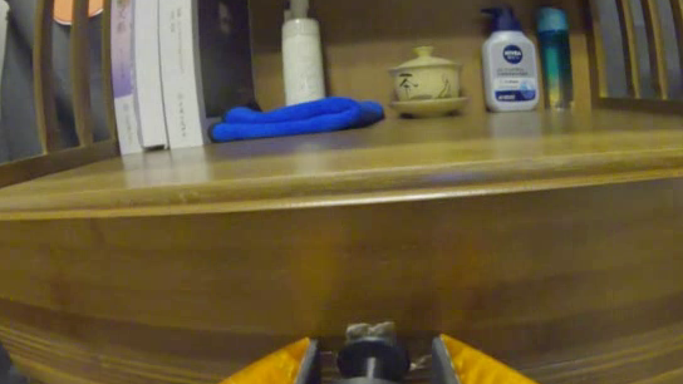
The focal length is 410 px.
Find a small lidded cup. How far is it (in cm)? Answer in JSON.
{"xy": [426, 77], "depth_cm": 39.1}
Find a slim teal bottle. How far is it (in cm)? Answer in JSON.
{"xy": [554, 57], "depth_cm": 42.7}
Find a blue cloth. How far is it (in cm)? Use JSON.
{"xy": [296, 118], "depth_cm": 34.4}
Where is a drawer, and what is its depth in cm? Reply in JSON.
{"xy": [397, 280], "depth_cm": 13.6}
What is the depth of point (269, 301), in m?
0.14
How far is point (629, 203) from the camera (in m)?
0.12
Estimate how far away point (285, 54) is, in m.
0.42
